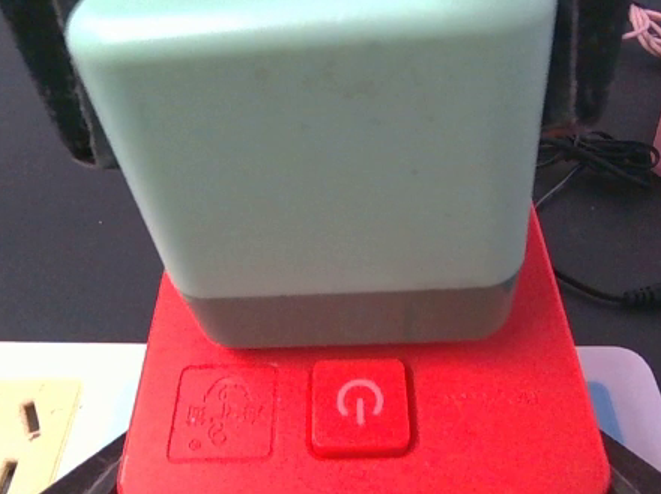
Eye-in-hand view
what is distance of pixel 138,487 to the camera
Answer in metres. Answer in a sentence. Answer: From the lens, pixel 138,487 is about 0.070 m away.
I want to know how far pixel 300,445 is from the camera. Answer in metres. Answer in a sentence. Answer: The distance between the lens and pixel 300,445 is 0.071 m.
Which sits further from the lens, pixel 185,330 or pixel 637,309? Answer in a sentence. Answer: Between pixel 185,330 and pixel 637,309, the one that lies farther from the camera is pixel 637,309.
Are the camera and pixel 102,482 separated by more than 0.1 m? Reply YES or NO. Answer: NO
Tell me how far it is between pixel 637,309 and pixel 185,330. Answer in metres. Answer in a sentence. Answer: The distance separating pixel 637,309 and pixel 185,330 is roughly 0.188 m.
